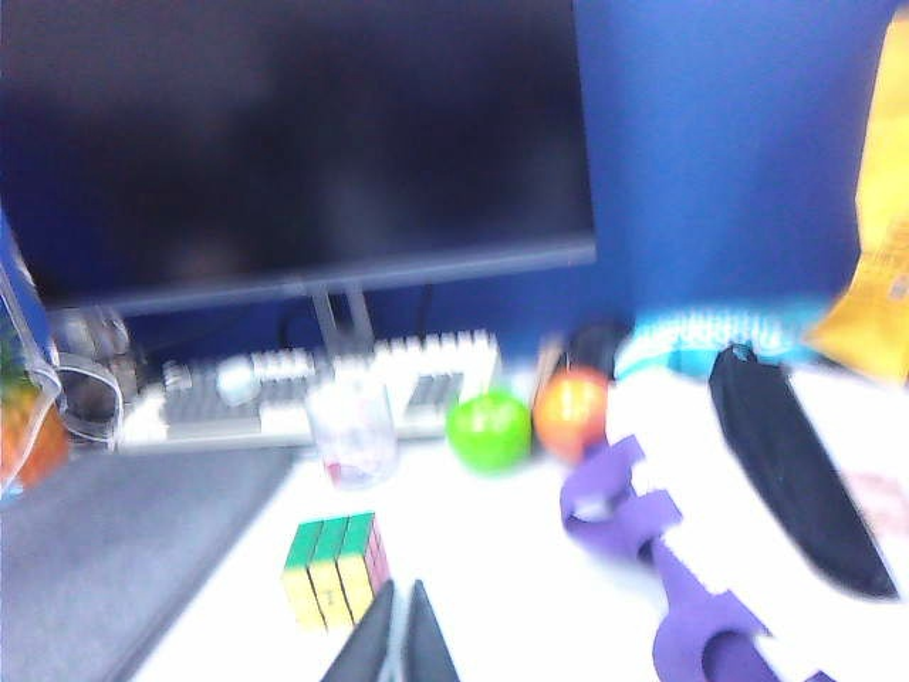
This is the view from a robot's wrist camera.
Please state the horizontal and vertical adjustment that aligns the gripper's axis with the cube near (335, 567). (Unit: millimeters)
Left by 78 millimeters; down by 266 millimeters.

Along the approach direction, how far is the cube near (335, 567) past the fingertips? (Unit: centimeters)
~21.8 centimeters.

